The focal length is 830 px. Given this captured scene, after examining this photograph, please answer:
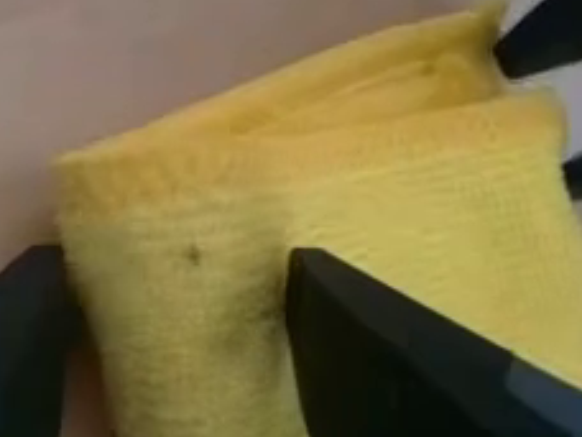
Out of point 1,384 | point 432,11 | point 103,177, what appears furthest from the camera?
point 432,11

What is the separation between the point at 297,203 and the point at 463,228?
0.107 ft

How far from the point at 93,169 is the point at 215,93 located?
0.036 m

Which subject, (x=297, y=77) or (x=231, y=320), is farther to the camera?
(x=297, y=77)

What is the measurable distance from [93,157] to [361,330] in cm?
3.9

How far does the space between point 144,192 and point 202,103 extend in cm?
2.9

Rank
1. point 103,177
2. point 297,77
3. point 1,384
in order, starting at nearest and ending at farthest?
point 1,384 < point 103,177 < point 297,77

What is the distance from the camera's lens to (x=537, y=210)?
14.6cm

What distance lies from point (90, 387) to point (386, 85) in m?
0.070

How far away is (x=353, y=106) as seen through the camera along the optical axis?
13.8cm

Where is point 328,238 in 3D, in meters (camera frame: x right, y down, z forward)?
(0.004, 0.003, 0.121)

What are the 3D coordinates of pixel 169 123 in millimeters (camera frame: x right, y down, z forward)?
(-17, -14, 119)

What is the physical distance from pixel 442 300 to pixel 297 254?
0.120ft

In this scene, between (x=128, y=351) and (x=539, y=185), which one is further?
(x=539, y=185)

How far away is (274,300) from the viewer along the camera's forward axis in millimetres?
111

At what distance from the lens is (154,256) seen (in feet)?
0.331

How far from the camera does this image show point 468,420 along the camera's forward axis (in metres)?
0.068

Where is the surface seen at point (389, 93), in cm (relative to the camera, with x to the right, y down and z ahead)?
(1.5, -2.1, 14.3)

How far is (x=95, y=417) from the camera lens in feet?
0.359

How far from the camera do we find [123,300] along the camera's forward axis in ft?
0.329

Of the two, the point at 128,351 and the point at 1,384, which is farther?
the point at 128,351

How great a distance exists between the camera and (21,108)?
0.109m

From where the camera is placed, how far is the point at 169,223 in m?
0.102
